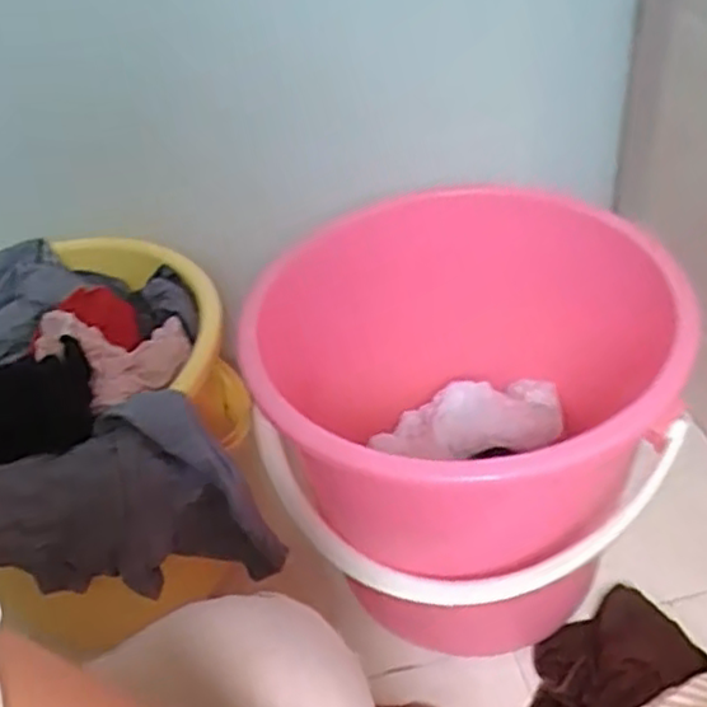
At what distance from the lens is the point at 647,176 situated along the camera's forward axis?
92.1cm

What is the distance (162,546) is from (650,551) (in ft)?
1.710

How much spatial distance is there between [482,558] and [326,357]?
0.306 meters

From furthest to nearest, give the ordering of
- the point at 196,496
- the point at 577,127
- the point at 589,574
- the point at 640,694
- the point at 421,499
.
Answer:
the point at 577,127
the point at 589,574
the point at 640,694
the point at 196,496
the point at 421,499

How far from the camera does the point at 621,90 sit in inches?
35.12

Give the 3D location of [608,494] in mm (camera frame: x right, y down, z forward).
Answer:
(186, 102, 600)

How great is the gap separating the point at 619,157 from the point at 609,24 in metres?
0.169

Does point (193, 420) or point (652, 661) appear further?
point (652, 661)

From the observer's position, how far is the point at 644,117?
892 mm

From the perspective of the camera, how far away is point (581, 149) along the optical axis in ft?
3.056

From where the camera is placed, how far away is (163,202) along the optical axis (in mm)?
703

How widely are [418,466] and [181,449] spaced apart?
19.0 cm

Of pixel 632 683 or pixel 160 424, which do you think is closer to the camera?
pixel 160 424

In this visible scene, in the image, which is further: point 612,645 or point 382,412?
point 382,412

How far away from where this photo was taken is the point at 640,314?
0.814 m

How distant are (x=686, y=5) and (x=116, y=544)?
0.733 meters

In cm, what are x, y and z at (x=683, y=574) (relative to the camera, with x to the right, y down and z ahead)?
(34.6, 23.1, 86.5)

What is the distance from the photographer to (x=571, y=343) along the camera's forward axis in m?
0.865

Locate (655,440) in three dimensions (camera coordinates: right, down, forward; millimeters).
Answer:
(200, 58, 546)

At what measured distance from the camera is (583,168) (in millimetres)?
955

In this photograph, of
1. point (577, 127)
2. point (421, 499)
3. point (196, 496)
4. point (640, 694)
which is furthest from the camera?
point (577, 127)

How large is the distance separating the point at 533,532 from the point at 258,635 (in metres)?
0.328

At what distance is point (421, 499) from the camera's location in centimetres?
54.7
